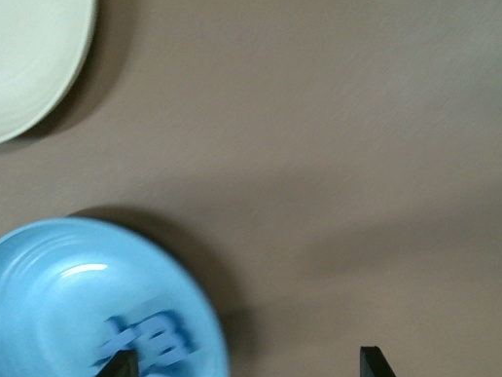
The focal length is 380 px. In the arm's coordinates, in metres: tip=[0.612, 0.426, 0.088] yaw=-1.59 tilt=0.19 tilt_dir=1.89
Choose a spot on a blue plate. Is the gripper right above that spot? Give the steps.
Blue plate: at (69, 291)
Spot straight below the gripper: (283, 278)
Offset right in the picture ≈ -0.157 m
Offset up in the picture ≈ -0.013 m
Picture right, in the arm's axes = (cos(yaw), sin(yaw)) = (cos(-1.59), sin(-1.59)) = (-0.019, -1.000)
Picture up, in the arm's axes = (-sin(yaw), cos(yaw)) = (1.000, -0.019)
Move = offset right × picture right + offset up × picture up = -0.157 × (-0.019, -1.000) + (-0.013) × (1.000, -0.019) = (-0.010, 0.157) m
New position = tip + move = (0.612, 0.426) + (-0.010, 0.157) = (0.602, 0.583) m
Length of the move = √((-0.010)² + 0.157²) = 0.157 m
Lined up (within 0.02 m)? 0.157 ≥ 0.02, so no
